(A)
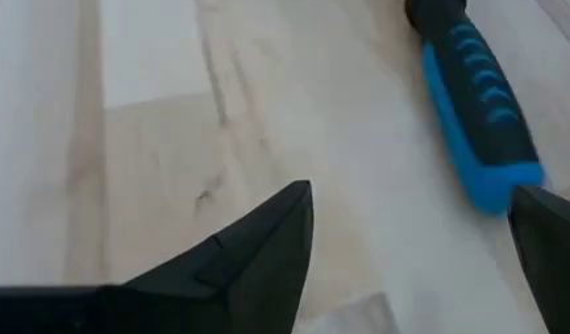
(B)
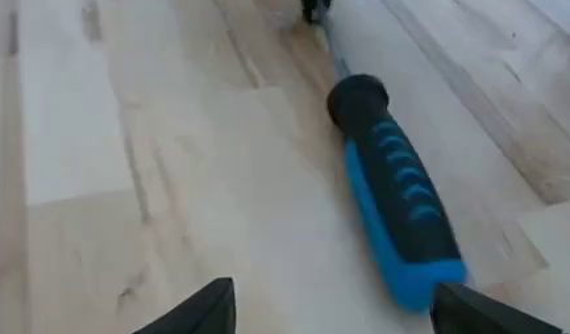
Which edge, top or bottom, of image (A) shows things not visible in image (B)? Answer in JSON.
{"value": "bottom"}

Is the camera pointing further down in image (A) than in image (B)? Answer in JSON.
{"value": "yes"}

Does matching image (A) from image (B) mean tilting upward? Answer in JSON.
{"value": "no"}

